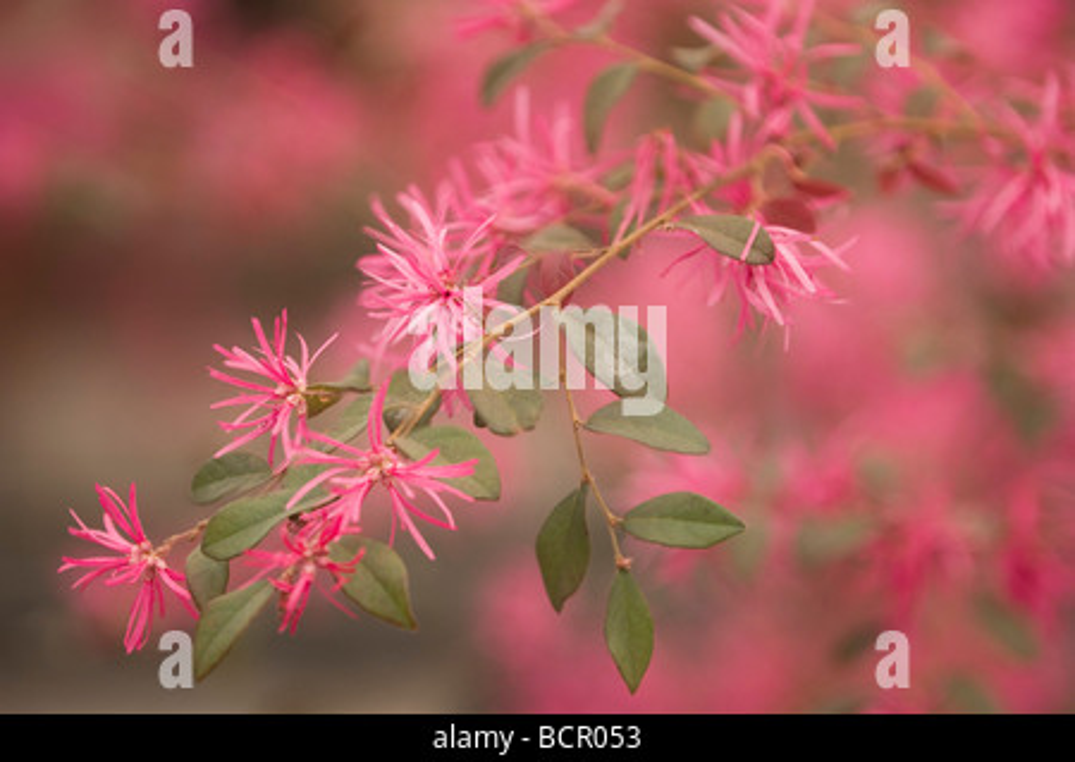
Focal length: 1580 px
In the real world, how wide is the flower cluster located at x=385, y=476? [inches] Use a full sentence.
From the image, the width of the flower cluster located at x=385, y=476 is estimated at 1.5 in.
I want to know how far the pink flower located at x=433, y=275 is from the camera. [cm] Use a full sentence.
Measured from the camera, the pink flower located at x=433, y=275 is 37.0 cm away.
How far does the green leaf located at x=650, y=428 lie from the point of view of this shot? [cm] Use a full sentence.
In camera coordinates, the green leaf located at x=650, y=428 has a depth of 38.4 cm.
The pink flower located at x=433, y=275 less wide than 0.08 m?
yes
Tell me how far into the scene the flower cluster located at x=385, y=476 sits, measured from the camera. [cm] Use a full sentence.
In camera coordinates, the flower cluster located at x=385, y=476 has a depth of 35.6 cm.
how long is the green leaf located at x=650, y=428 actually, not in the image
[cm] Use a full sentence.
The true length of the green leaf located at x=650, y=428, not its pixel size, is 2.9 cm.
